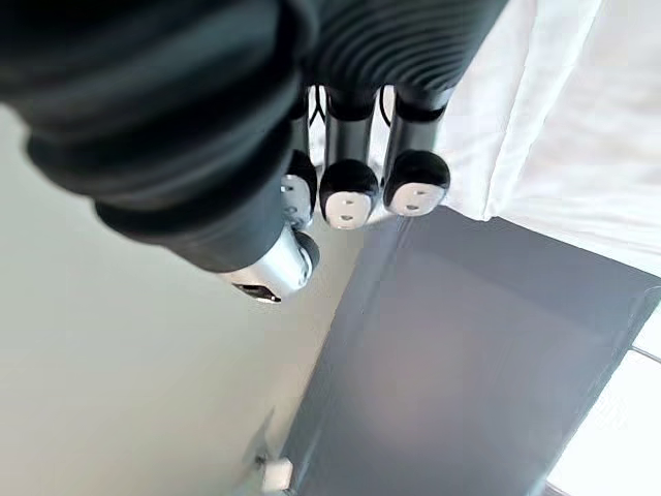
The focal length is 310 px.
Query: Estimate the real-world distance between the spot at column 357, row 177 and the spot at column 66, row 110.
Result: Estimated: 12 centimeters.
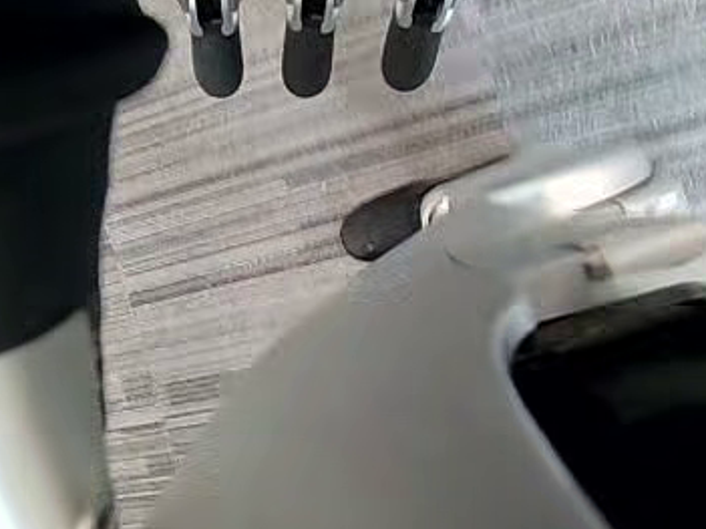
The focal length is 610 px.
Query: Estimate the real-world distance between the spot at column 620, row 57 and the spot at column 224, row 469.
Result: Estimated: 57 centimeters.
